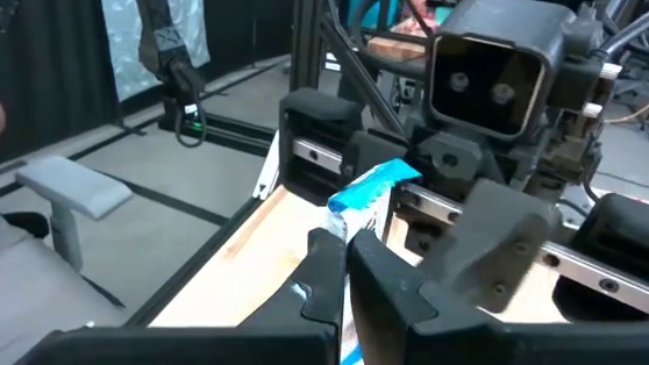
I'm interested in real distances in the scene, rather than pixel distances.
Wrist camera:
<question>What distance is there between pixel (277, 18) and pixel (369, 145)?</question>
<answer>about 376.7 centimetres</answer>
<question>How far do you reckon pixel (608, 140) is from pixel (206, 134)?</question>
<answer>about 329.2 centimetres</answer>
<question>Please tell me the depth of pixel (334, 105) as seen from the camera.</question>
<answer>about 19.0 centimetres</answer>
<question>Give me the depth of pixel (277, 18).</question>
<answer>about 357.4 centimetres</answer>
